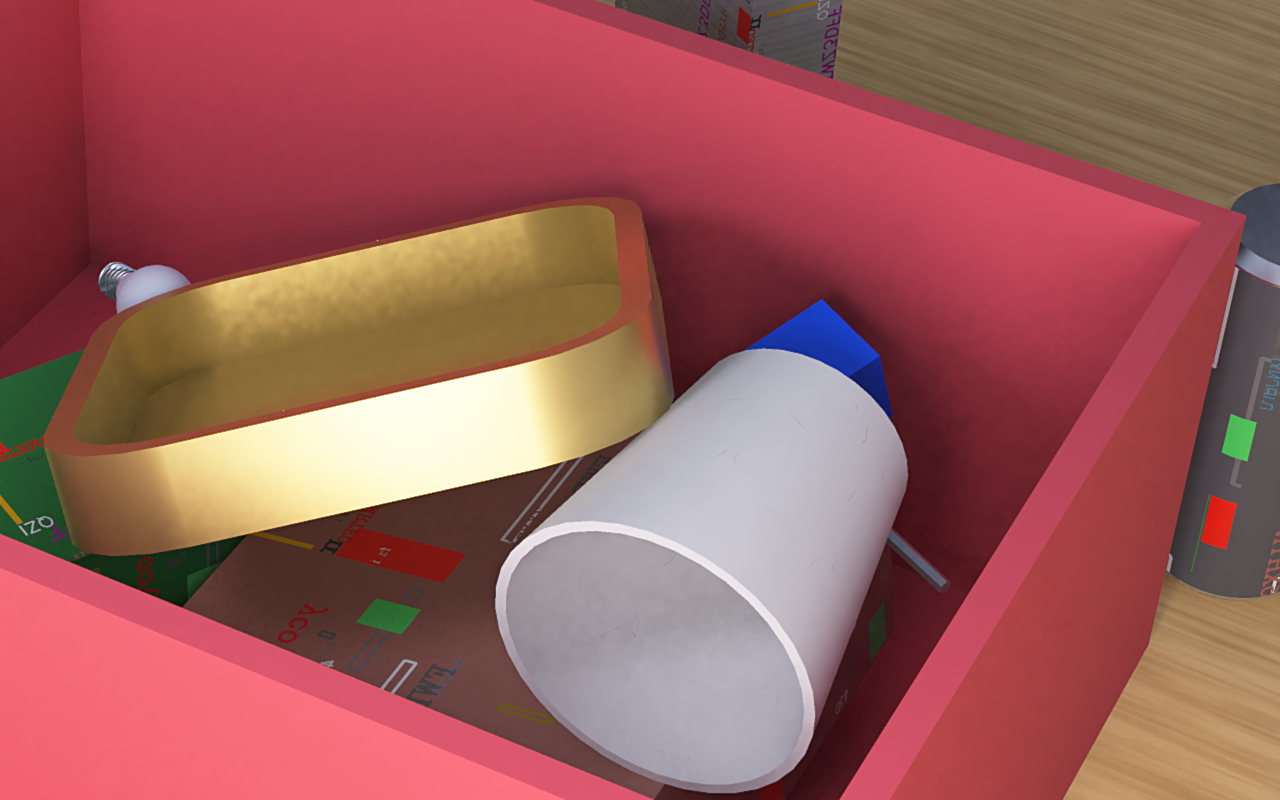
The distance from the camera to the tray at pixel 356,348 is 101.7 centimetres.
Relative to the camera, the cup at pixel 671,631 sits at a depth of 91.4 centimetres.
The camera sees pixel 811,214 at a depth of 102.9 centimetres.
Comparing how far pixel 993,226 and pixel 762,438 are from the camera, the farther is pixel 993,226.
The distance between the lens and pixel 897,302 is 103.3 centimetres.
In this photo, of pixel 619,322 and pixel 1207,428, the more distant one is pixel 1207,428.
